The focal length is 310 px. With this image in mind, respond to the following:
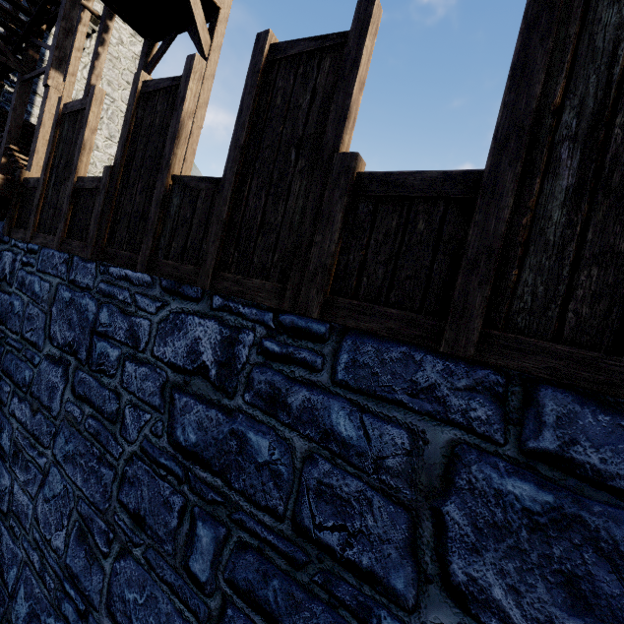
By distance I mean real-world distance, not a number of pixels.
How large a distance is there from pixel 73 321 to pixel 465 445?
14.5ft

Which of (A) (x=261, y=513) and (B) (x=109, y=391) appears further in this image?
(B) (x=109, y=391)

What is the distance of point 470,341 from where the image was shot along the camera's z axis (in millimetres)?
1611

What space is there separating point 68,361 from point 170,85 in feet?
11.1

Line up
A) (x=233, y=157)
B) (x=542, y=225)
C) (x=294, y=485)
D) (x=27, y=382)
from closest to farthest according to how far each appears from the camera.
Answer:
1. (x=542, y=225)
2. (x=294, y=485)
3. (x=233, y=157)
4. (x=27, y=382)

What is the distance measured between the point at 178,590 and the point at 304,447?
1737 millimetres

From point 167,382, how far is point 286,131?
2382 mm

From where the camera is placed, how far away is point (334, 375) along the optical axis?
2071 mm

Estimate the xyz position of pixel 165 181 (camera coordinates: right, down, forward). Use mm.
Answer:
(-1439, -1282, 3096)

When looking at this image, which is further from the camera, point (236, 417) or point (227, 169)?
point (227, 169)

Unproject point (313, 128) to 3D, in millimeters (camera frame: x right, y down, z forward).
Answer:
(11, -1350, 2315)

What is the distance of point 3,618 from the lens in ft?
13.0

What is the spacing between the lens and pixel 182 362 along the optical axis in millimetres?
2823

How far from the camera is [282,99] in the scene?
250 centimetres

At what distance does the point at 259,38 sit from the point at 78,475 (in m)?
4.70

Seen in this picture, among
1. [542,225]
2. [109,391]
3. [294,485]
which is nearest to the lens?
[542,225]

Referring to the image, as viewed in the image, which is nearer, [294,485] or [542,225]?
[542,225]

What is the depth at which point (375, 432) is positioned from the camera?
1.90 meters

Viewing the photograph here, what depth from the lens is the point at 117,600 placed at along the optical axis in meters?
2.91

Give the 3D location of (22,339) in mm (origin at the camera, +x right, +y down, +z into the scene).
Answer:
(-4253, 400, 4622)

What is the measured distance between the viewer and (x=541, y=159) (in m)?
1.58

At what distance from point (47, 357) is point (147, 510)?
8.72ft

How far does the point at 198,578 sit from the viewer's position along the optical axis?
96.9 inches
